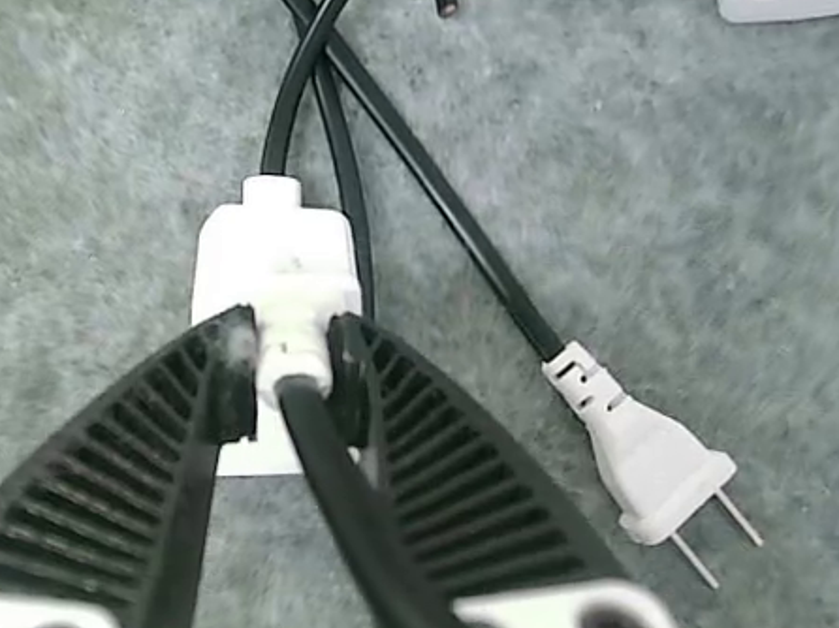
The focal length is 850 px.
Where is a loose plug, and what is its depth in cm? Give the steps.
Location: (663, 469)
Endpoints: (616, 501), (675, 421)
Span in pixels = sqrt((675 - 616)^2 + (501 - 421)^2) = 99 px
Actual span: about 2.0 cm
Depth = focal length * actual span / span in pixels = 850 * 2.0 / 99 = 17.2 cm
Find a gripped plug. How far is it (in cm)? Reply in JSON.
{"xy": [290, 365], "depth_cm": 11.9}
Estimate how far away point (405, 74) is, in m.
0.188
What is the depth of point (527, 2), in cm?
19.3
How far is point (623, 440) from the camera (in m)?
0.169
